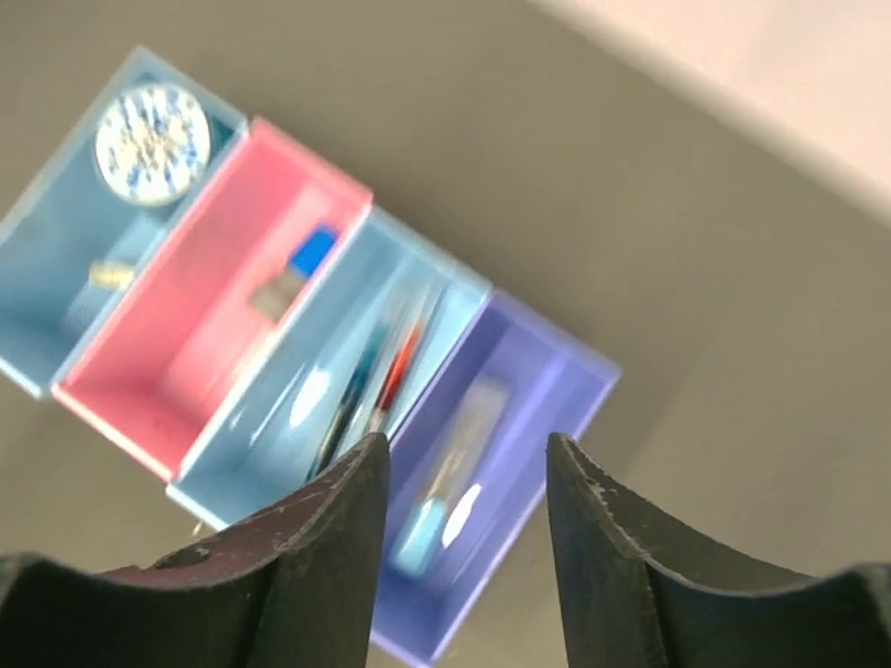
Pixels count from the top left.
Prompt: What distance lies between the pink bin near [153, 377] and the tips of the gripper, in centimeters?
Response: 27.6 centimeters

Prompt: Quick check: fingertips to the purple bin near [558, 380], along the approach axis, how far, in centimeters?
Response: 14.0 centimeters

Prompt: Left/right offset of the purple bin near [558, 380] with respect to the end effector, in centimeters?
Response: right: 5.0 centimeters

